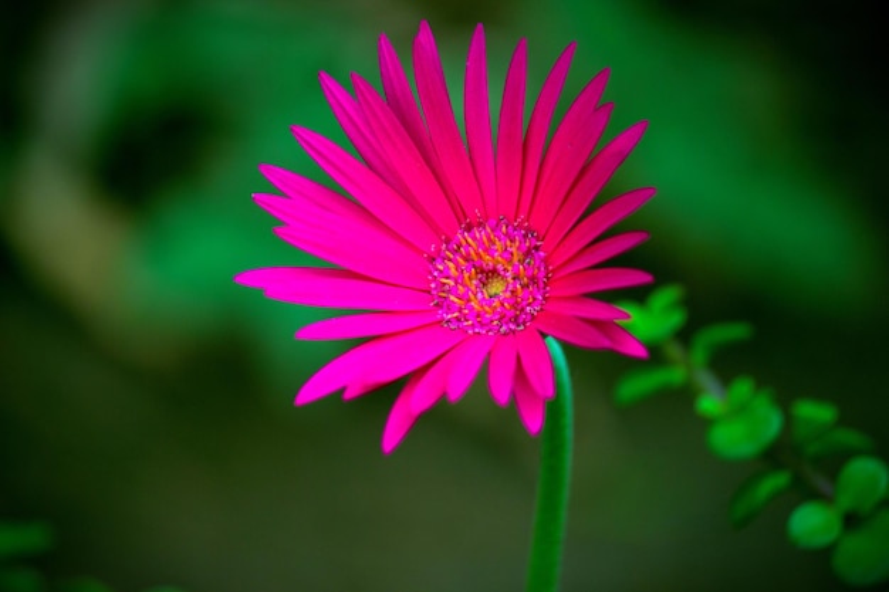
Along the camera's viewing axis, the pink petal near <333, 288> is 0.293 m out.
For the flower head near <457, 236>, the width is 0.081 m.
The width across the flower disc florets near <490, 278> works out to 0.024 m.
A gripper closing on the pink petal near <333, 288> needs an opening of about 0.007 m.
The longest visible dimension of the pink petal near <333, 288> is 0.036 m.
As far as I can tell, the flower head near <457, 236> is 0.316 m from the camera.
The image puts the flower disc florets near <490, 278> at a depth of 0.343 m.
